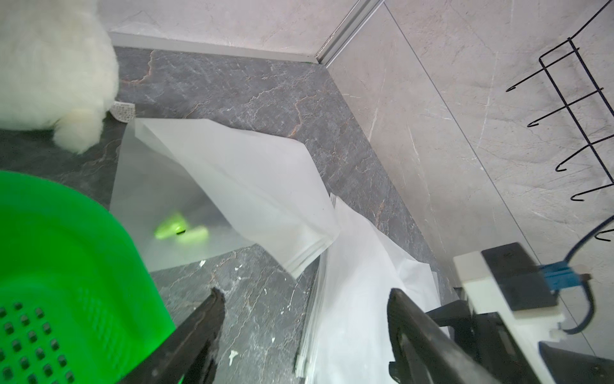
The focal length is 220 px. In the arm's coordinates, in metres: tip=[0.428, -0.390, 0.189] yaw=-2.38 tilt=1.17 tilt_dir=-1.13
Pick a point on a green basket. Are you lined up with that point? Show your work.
Green basket: at (86, 320)
Where the gripper would land if lowered vertically: (202, 322)
Error right in the picture ≈ -0.083 m
Error up in the picture ≈ -0.002 m
Picture right, in the arm's axes = (cos(yaw), sin(yaw)) = (cos(-2.38), sin(-2.38)) = (-0.724, -0.690)
Picture up, in the arm's axes = (-sin(yaw), cos(yaw)) = (0.690, -0.724)
Move = error right · picture right + error up · picture up = -0.083 · (-0.724, -0.690) + (-0.002) · (0.690, -0.724) = (0.059, 0.059) m
Target = tip + move = (0.428, -0.390) + (0.059, 0.059) = (0.487, -0.331) m
Length of the move = √(0.059² + 0.059²) = 0.083 m
Lined up (within 0.02 m)? 0.083 ≥ 0.02, so no
